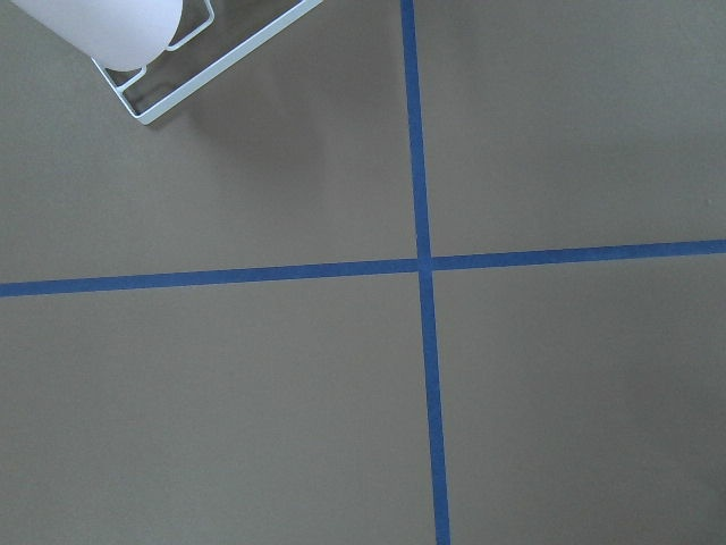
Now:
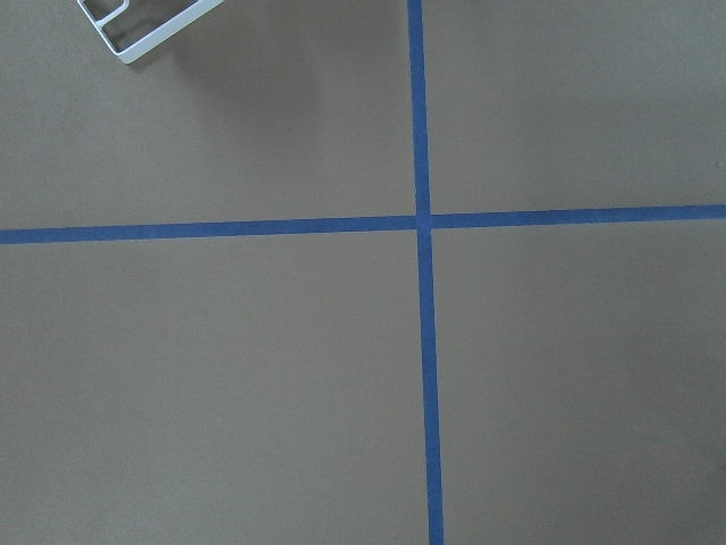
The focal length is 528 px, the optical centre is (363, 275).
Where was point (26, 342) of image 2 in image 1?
[54, 386]
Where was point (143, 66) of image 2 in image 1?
[160, 126]
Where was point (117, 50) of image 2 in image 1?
[136, 112]
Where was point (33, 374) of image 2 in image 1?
[61, 416]
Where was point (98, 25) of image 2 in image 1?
[118, 90]
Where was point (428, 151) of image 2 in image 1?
[427, 197]
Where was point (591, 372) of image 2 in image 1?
[592, 406]
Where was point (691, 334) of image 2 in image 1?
[688, 367]
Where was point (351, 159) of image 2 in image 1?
[354, 207]
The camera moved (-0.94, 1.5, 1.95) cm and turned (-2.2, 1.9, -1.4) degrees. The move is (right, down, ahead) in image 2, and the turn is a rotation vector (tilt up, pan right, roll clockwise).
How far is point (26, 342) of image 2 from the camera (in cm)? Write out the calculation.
Same point in image 1: (54, 386)
Lens distortion: small
Corrected for the turn = (54, 386) rotated by (2.2, -1.9, 1.4) degrees = (30, 359)
Parallax in y = 359 − 342 = 17 px
Pixels from centre = 359 − 275 = 84 px
Depth = (focal length × move down − pixels from centre × move ahead) ÷ parallax = (528 × 1.5 − 84 × 1.95) ÷ 17 = (792 − 163.8) ÷ 17 = 628.2 ÷ 17 = 37.0 cm
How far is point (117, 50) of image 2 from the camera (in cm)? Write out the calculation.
Same point in image 1: (136, 112)
Lens distortion: small
Corrected for the turn = (136, 112) rotated by (2.2, -1.9, 1.4) degrees = (116, 81)
Parallax in y = 81 − 50 = 31 px
Pixels from centre = 81 − 275 = -194 px
Depth = (focal length × move down − pixels from centre × move ahead) ÷ parallax = (528 × 1.5 − (-194) × 1.95) ÷ 31 = (792 − (-378.3)) ÷ 31 = 1170.3 ÷ 31 = 37.8 cm
